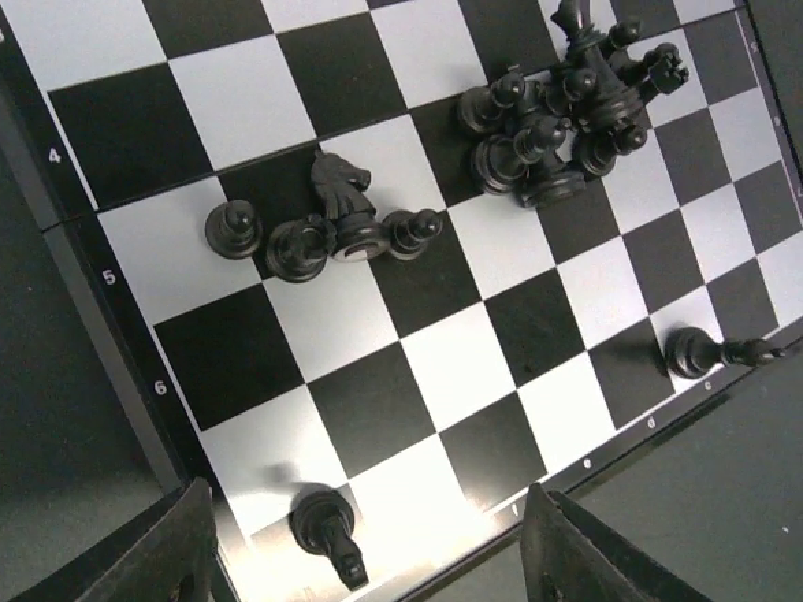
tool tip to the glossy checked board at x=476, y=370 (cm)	9
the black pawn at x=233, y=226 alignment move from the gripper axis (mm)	left by 34; up by 38
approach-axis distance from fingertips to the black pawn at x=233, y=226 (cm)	6
